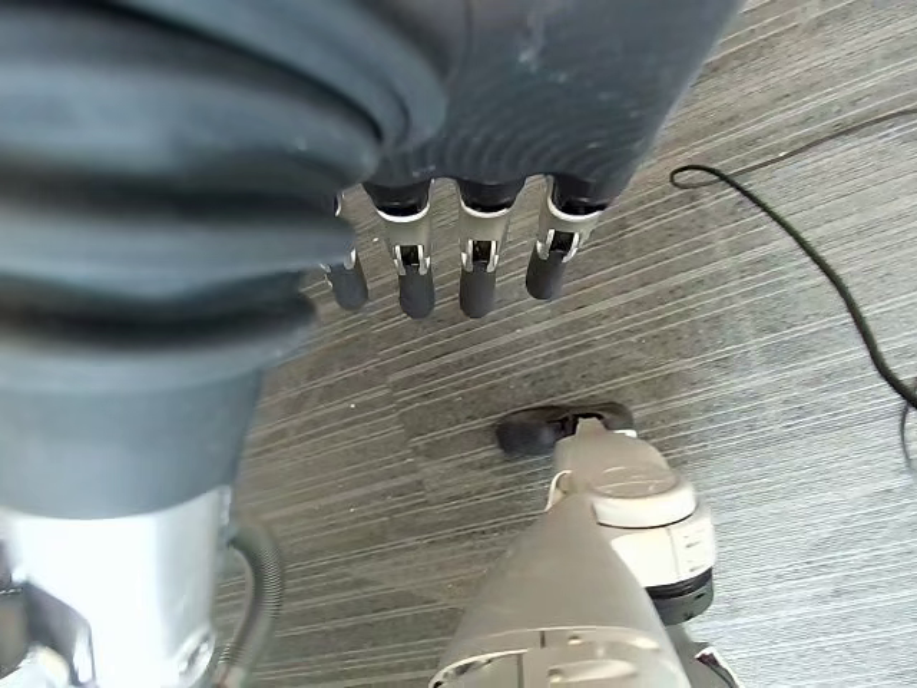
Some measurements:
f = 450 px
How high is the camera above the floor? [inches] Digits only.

25.6

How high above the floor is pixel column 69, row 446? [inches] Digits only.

24.0

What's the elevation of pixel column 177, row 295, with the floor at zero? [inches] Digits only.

23.9

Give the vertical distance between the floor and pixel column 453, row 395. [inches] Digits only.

0.0

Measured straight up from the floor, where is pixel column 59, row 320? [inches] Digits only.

24.2

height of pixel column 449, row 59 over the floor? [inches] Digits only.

23.0

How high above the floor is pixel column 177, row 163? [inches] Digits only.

23.9

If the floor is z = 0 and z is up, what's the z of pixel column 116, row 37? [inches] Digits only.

24.2

